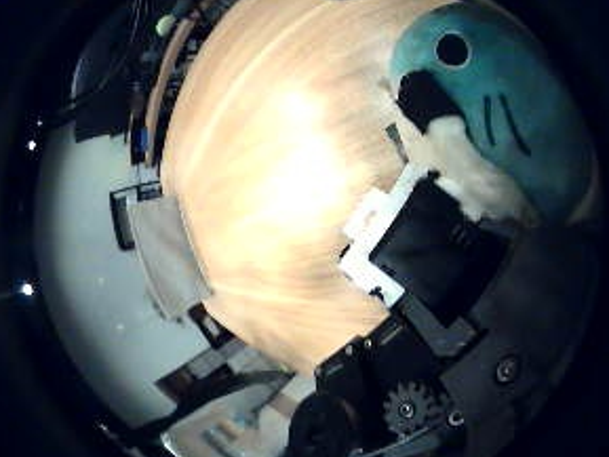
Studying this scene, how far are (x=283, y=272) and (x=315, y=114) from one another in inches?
6.28

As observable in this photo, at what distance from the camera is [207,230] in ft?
0.98

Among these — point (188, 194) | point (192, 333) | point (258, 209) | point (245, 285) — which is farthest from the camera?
point (192, 333)

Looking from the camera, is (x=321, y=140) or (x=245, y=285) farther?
(x=245, y=285)

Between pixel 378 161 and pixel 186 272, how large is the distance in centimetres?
51.9

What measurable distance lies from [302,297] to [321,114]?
0.18m

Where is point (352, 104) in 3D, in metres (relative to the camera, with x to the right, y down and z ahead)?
(0.031, -0.081, 0.084)

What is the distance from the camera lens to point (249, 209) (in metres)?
0.18

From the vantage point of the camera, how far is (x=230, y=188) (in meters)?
0.20

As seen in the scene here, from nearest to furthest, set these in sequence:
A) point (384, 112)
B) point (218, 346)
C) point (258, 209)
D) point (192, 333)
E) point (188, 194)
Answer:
1. point (384, 112)
2. point (258, 209)
3. point (188, 194)
4. point (192, 333)
5. point (218, 346)

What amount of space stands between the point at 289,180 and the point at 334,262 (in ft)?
0.26

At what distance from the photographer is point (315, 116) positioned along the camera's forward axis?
10.2cm

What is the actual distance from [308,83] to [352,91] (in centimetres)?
3.9

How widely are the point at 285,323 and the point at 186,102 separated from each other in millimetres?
495

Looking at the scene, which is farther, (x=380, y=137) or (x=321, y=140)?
(x=321, y=140)

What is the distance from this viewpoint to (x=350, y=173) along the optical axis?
0.10 m

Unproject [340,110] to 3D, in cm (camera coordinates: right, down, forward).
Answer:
(2.4, -8.0, 9.0)

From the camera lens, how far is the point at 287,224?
0.498ft

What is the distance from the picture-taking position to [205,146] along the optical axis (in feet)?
0.71

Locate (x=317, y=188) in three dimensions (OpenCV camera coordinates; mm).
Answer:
(10, -31, 121)

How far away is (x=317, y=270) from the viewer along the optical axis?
0.482 feet

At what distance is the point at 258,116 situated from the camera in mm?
134

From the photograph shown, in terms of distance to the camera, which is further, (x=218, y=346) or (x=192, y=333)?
(x=218, y=346)
